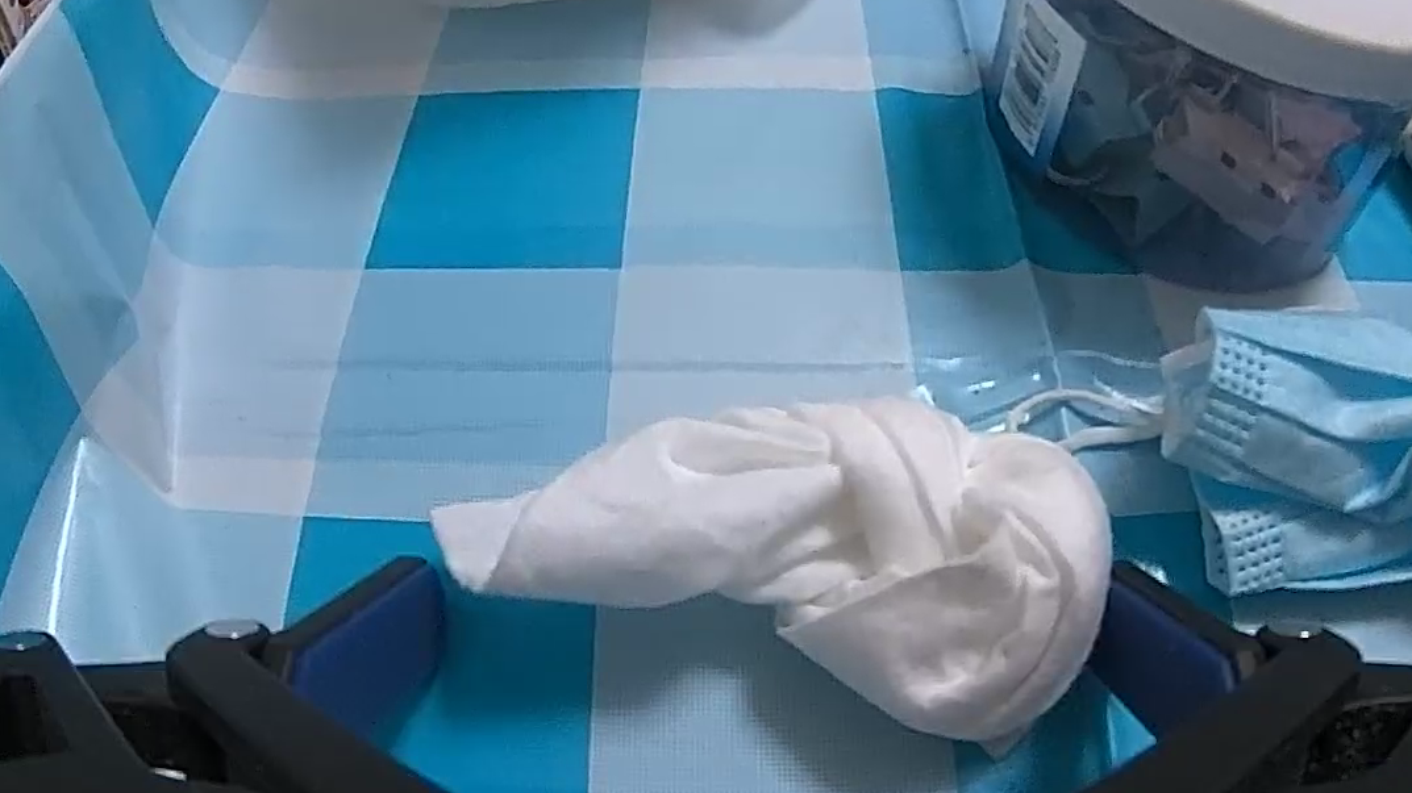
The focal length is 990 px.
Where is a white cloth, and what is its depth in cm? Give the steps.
Location: (925, 558)
Opposite edges: (580, 460), (1098, 621)
Apparent size = √((1098 − 580)² + (621 − 460)²) = 542 px
Actual size ≈ 7.1 cm
Distance = focal length × actual size ÷ apparent size = 990 × 7.1 ÷ 542 = 13.0 cm
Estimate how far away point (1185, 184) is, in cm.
17.8
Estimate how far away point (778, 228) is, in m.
0.200
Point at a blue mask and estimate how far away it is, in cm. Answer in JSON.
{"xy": [1350, 451], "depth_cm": 14.3}
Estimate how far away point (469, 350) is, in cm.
18.0
